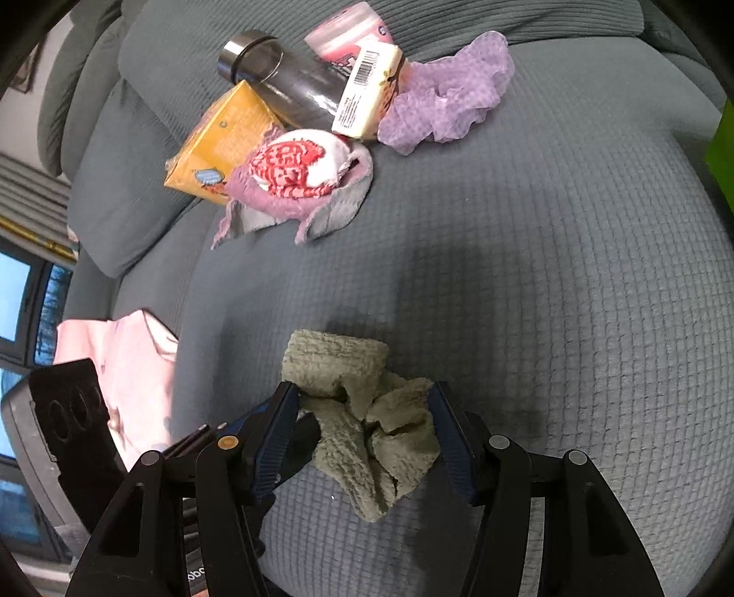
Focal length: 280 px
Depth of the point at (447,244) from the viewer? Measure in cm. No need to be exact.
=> 14 centimetres.
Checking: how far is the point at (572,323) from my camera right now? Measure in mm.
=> 95 millimetres.
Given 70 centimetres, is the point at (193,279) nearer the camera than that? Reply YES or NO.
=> YES.
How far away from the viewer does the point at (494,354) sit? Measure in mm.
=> 111 millimetres.
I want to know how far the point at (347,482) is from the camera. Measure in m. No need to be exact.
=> 0.11 metres.
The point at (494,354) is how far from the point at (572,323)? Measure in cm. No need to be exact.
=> 4 centimetres.
